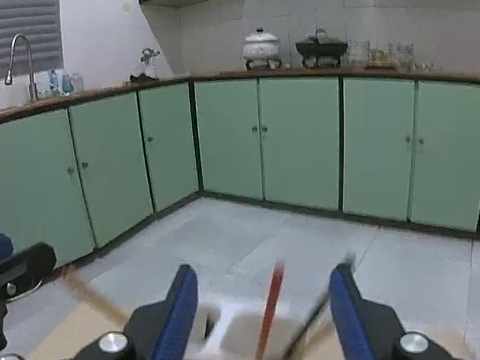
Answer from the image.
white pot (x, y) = (261,46)
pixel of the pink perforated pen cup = Not in this picture.
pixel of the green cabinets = (310,147)
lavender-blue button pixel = Lavender-blue button not found.
